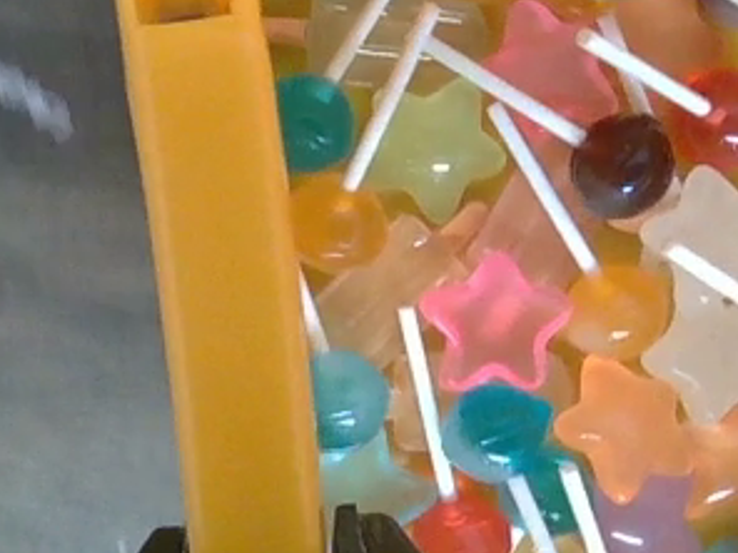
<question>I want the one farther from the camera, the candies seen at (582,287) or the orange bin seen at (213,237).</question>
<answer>the candies</answer>
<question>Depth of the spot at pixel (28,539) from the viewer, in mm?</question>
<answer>150 millimeters</answer>
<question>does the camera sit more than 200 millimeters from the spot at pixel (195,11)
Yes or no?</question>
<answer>no</answer>
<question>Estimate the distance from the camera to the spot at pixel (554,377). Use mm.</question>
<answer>151 millimeters</answer>
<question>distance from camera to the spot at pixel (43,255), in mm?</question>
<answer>144 millimeters</answer>
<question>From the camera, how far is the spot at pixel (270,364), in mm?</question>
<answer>74 millimeters</answer>
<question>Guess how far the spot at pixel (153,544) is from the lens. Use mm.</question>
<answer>84 millimeters</answer>
